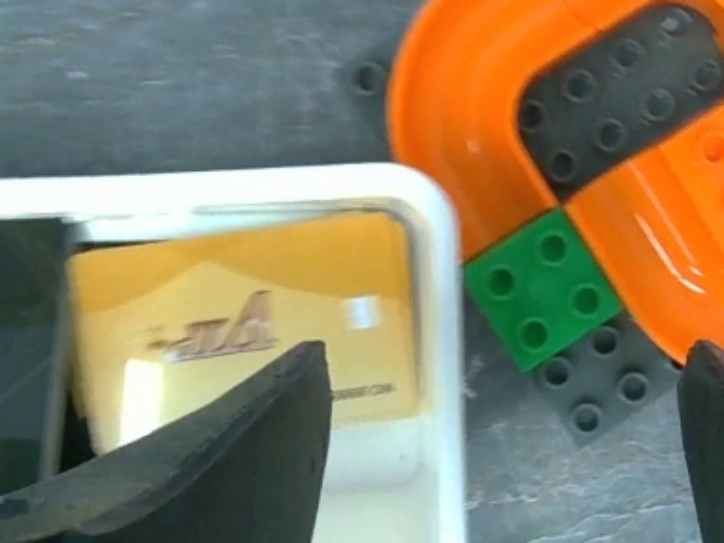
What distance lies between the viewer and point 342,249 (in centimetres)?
21.2

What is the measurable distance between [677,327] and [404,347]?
72mm

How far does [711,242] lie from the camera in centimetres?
20.0

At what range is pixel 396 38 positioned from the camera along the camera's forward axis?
234mm

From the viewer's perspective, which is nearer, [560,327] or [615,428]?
[560,327]

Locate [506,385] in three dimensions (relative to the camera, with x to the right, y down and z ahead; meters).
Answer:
(0.043, 0.034, 0.237)

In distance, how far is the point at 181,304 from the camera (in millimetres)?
227

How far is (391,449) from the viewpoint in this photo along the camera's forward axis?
23.2 cm

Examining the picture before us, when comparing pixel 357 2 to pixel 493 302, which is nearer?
pixel 493 302

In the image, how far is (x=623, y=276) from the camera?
0.204 metres

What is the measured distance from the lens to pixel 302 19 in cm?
23.7

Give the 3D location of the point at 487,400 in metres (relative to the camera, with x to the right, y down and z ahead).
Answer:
(0.037, 0.038, 0.238)

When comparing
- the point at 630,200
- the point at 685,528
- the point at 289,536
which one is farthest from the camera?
the point at 685,528

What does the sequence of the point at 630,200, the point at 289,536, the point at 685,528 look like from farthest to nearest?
1. the point at 685,528
2. the point at 630,200
3. the point at 289,536

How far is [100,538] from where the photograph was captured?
0.071 meters

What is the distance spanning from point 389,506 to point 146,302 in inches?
3.33

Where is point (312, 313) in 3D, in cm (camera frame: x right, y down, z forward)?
(-1.2, 1.1, 21.6)

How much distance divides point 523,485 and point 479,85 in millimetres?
117

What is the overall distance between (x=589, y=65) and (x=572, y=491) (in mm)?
124

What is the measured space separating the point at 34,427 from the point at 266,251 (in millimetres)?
72

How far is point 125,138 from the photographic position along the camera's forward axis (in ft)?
0.803

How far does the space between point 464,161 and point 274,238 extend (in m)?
0.053

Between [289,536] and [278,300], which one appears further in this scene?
[278,300]
